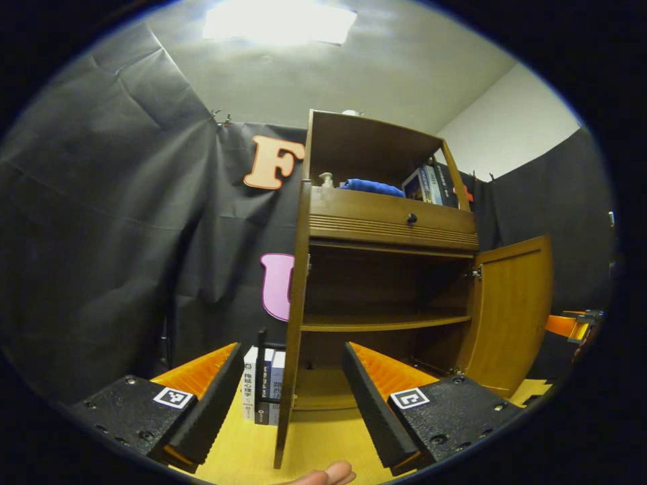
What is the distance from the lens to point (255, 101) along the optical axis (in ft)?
4.724

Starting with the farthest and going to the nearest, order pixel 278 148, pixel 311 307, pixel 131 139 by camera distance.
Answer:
pixel 278 148 → pixel 311 307 → pixel 131 139

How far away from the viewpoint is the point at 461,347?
48.8cm

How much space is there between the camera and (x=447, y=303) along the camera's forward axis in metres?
0.625

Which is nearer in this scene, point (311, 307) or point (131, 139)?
point (131, 139)

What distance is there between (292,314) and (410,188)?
2.297 feet

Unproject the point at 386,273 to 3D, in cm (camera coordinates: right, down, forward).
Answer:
(24.0, 13.2, 78.3)

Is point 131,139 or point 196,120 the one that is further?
point 196,120

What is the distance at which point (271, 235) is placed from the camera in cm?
80.1

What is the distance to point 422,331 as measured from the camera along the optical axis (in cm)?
72.0

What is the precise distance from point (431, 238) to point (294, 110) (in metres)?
1.857

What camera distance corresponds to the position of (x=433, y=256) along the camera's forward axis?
49.8 centimetres

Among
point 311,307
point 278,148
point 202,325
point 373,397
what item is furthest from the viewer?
point 278,148

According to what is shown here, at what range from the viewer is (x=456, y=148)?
66.15 inches

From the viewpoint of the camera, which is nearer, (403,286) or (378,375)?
(378,375)

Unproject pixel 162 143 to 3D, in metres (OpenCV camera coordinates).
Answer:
(-0.523, -0.388, 0.498)

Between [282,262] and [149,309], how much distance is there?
1.608ft

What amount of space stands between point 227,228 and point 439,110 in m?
2.429

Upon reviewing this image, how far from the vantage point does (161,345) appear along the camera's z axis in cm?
45.2

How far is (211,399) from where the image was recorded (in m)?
0.064

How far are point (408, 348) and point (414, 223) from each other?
0.620 meters

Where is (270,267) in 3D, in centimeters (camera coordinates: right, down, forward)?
(-19.1, 10.2, 76.0)

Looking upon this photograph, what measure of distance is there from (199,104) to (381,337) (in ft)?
4.448
